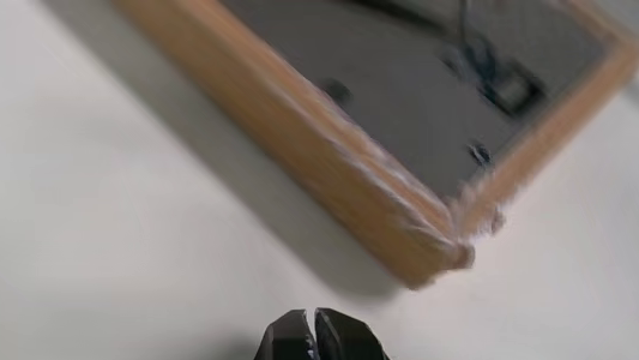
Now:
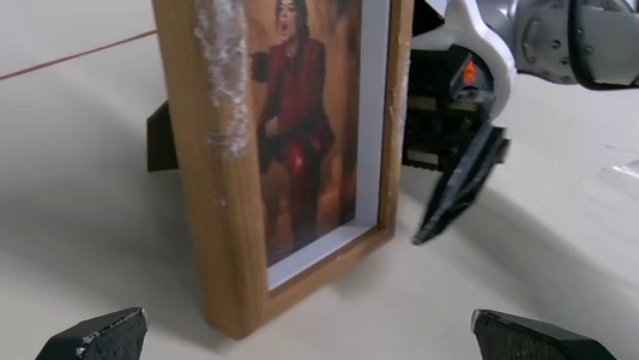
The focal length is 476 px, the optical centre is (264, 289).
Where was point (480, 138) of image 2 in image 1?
out of view
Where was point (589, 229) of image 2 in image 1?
out of view
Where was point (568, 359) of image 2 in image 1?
on the gripper
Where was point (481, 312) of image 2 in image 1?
on the gripper
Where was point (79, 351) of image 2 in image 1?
on the gripper
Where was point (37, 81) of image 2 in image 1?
out of view
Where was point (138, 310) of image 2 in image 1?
on the gripper
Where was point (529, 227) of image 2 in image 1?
out of view
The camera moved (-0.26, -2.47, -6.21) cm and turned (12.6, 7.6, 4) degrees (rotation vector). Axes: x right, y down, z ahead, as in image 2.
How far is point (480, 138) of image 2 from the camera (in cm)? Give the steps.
Same point in image 1: out of view, so can't triangulate
Depth ≈ 23.4 cm
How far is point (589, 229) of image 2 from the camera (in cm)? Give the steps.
Same point in image 1: out of view, so can't triangulate
Depth ≈ 33.4 cm
